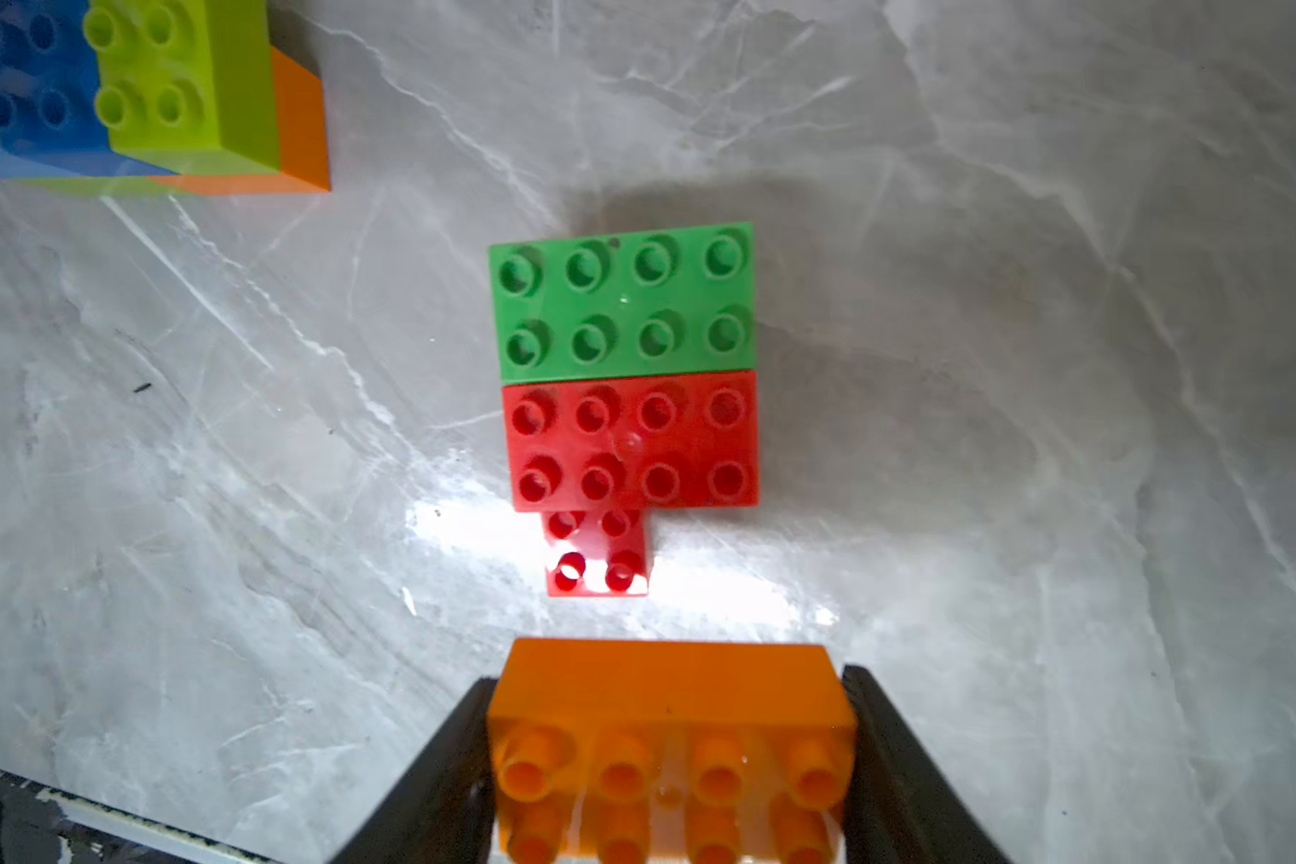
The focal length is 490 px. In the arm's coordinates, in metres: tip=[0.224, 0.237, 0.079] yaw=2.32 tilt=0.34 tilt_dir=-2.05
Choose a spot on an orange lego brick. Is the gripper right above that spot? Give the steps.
Orange lego brick: at (694, 742)
Spot straight below the gripper: (643, 706)
Error right in the picture ≈ 0.010 m
Error up in the picture ≈ 0.003 m
Picture right, in the arm's axes = (cos(yaw), sin(yaw)) = (cos(2.32), sin(2.32)) = (-0.681, 0.732)
Picture up, in the arm's axes = (-sin(yaw), cos(yaw)) = (-0.732, -0.681)
Move = error right * picture right + error up * picture up = 0.010 * (-0.681, 0.732) + 0.003 * (-0.732, -0.681) = (-0.009, 0.005) m
Target = tip + move = (0.224, 0.237) + (-0.009, 0.005) = (0.215, 0.242) m
Length of the move = sqrt((-0.009)^2 + 0.005^2) = 0.010 m
Lined up (within 0.02 m)? 0.010 < 0.02, so yes
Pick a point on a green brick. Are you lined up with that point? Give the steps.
Green brick: at (626, 304)
Spot straight below the gripper: (643, 706)
Error right in the picture ≈ -0.009 m
Error up in the picture ≈ 0.075 m
Picture right, in the arm's axes = (cos(yaw), sin(yaw)) = (cos(2.32), sin(2.32)) = (-0.681, 0.732)
Picture up, in the arm's axes = (-sin(yaw), cos(yaw)) = (-0.732, -0.681)
Move = error right * picture right + error up * picture up = -0.009 * (-0.681, 0.732) + 0.075 * (-0.732, -0.681) = (-0.049, -0.058) m
Target = tip + move = (0.224, 0.237) + (-0.049, -0.058) = (0.175, 0.179) m
Length of the move = sqrt((-0.049)^2 + (-0.058)^2) = 0.076 m
Lined up (within 0.02 m)? 0.076 >= 0.02, so no
